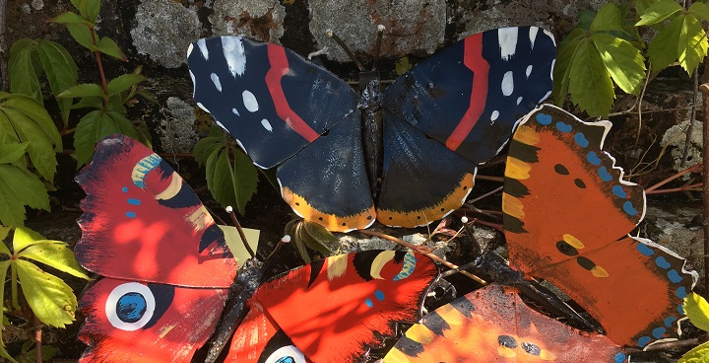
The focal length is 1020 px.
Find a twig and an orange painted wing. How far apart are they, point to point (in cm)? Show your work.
Twig: at (422, 253), depth ≈ 97.1 cm
Orange painted wing: at (587, 228), depth ≈ 90.4 cm
Offset across the image ≈ 14.4 cm
Depth offset = 97.1 - 90.4 = 6.7 cm
Distance = √(offset across the image² + depth offset²) = √(14.4² + 6.7²) = 15.9 cm
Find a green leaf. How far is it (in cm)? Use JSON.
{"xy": [58, 72], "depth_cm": 103.2}
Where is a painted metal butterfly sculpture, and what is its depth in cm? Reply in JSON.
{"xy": [404, 139], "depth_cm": 101.5}
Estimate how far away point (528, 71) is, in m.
0.962
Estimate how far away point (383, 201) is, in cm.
101.2
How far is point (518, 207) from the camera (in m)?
0.930
